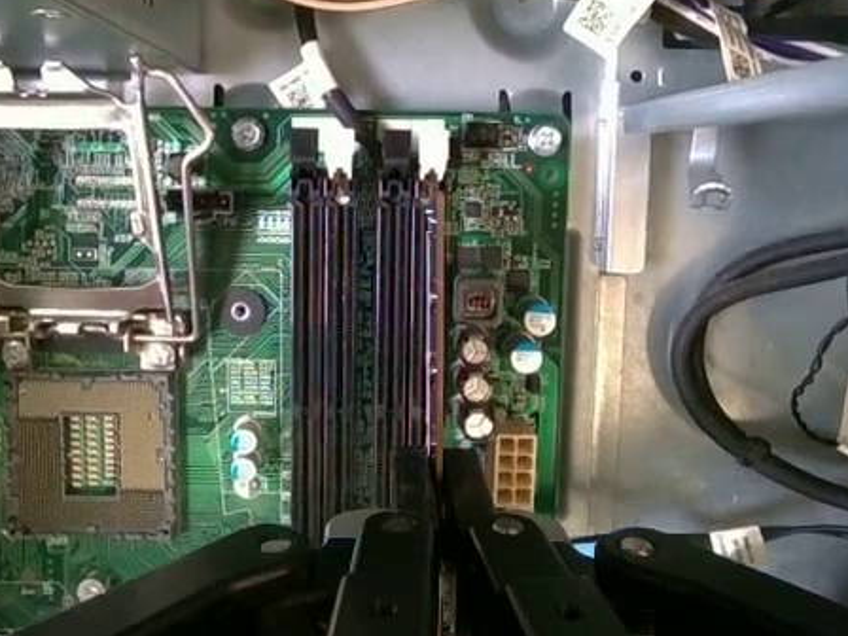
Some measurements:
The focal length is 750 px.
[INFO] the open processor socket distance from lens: 18.8 cm
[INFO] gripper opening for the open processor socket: 3.9 cm
